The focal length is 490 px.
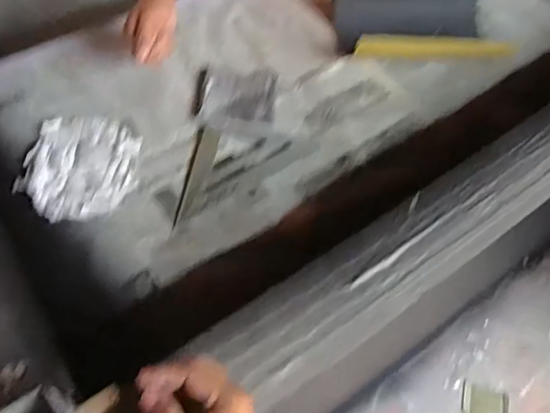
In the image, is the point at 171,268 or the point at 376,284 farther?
the point at 171,268

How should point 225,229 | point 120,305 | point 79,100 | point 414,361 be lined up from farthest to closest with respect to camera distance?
point 414,361
point 79,100
point 225,229
point 120,305

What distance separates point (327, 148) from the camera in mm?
745

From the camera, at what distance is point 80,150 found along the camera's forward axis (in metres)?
0.69

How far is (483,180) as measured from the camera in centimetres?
62.8

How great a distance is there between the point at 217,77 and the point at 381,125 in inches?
10.69

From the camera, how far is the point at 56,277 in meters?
0.59

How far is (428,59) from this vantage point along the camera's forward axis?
0.86m

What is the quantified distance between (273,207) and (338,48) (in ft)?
1.16

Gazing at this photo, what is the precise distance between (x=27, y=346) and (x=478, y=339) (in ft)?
4.40

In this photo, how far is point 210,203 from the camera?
2.251ft

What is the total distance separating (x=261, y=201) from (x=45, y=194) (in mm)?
291

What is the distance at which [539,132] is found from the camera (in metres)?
0.68

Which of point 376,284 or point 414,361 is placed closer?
point 376,284

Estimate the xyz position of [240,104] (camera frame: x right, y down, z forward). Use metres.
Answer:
(-0.056, -0.160, 0.772)

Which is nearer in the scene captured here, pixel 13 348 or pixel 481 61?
pixel 13 348

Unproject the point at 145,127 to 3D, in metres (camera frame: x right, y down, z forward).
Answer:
(-0.195, -0.118, 0.730)

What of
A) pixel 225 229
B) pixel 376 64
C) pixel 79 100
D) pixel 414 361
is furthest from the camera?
pixel 414 361

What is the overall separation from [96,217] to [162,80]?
267mm

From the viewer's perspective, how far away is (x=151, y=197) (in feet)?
2.22

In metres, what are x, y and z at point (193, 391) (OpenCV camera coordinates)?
(-0.067, 0.150, 0.400)

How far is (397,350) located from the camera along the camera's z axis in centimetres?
142.2

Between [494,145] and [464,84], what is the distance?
0.677 feet
